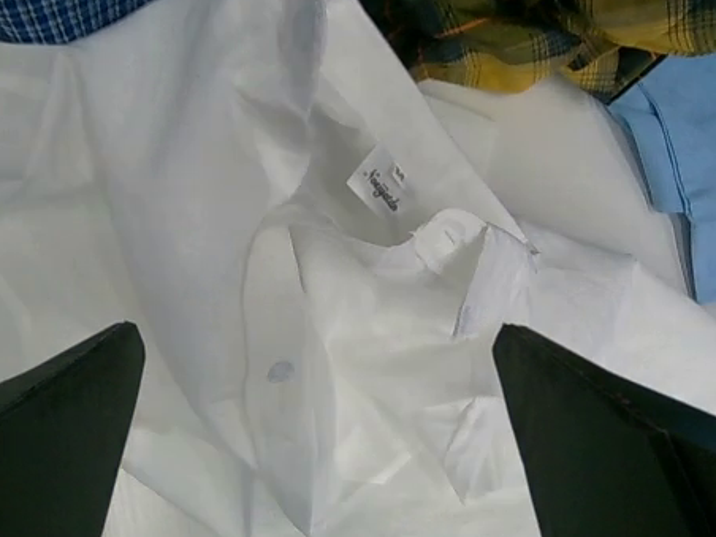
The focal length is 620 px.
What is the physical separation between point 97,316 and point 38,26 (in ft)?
0.531

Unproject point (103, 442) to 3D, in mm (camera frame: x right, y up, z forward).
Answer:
(-52, -35, 123)

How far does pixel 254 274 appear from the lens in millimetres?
226

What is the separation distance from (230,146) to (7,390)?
0.115 m

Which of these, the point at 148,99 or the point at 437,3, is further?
the point at 437,3

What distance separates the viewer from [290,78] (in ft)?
0.607

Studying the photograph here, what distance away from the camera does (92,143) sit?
0.663 feet

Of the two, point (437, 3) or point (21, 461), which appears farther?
point (437, 3)

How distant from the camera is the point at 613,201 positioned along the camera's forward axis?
1.387ft

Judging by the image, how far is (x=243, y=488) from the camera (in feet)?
1.145

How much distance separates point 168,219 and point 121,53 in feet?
0.183

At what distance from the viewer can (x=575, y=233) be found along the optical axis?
41.3 centimetres

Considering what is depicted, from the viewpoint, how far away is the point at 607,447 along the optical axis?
0.096 metres

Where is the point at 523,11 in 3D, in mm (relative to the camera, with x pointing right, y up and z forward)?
(92, 143, 346)

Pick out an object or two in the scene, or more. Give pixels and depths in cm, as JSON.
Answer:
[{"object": "white shirt", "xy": [295, 271], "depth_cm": 24.0}]

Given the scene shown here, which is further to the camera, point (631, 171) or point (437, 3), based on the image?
point (631, 171)

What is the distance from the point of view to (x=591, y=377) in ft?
0.357

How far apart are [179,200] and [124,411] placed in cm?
8.6
